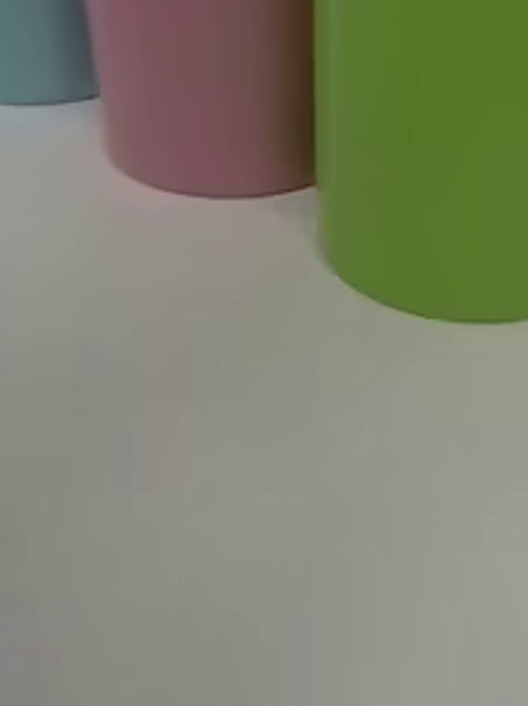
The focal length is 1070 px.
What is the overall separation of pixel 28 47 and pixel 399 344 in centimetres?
32.4

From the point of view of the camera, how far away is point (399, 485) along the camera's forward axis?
403mm

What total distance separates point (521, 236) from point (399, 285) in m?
0.06

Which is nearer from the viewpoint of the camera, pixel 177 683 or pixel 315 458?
pixel 177 683

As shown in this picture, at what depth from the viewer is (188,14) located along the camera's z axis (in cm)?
51.7

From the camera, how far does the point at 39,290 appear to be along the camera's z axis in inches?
20.10

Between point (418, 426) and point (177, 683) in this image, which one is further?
point (418, 426)

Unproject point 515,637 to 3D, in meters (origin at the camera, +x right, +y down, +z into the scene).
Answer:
(0.083, 0.093, 0.344)

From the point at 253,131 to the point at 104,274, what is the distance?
112 millimetres

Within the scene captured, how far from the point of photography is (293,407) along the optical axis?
0.44 m

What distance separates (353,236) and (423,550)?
0.17 metres

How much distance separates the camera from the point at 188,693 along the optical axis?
1.092 ft

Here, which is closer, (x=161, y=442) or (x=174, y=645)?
(x=174, y=645)

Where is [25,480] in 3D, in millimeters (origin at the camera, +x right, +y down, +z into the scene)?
(-88, 47, 410)

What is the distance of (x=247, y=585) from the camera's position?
36.6 cm

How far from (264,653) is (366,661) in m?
0.03

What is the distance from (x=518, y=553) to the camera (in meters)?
0.37

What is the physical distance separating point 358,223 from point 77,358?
0.456 ft

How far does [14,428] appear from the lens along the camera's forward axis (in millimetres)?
433

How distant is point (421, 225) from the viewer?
1.513 ft

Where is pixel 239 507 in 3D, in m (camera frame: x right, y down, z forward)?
(-0.008, 0.056, 0.396)
